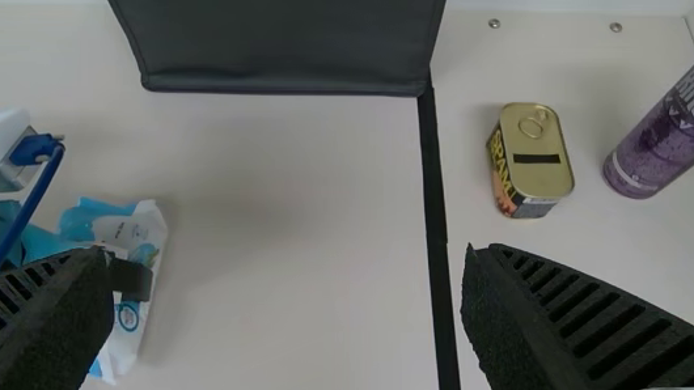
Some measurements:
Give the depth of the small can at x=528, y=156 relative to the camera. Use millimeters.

about 461 mm

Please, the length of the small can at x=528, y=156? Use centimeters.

about 11.0 cm

